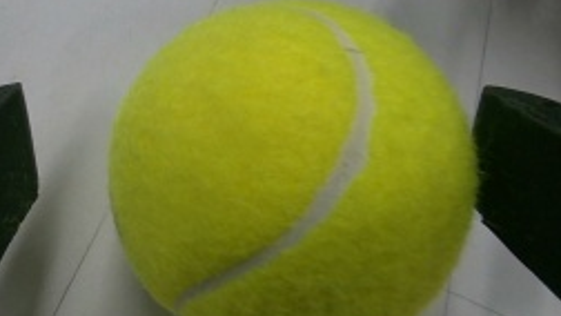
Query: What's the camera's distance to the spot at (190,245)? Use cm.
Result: 6.7cm
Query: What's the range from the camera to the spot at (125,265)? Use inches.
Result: 4.3in
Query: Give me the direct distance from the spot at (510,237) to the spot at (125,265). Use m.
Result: 0.078m
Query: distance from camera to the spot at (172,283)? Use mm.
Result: 72mm
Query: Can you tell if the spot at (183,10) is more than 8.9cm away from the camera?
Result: yes
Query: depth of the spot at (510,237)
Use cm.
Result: 8.5cm
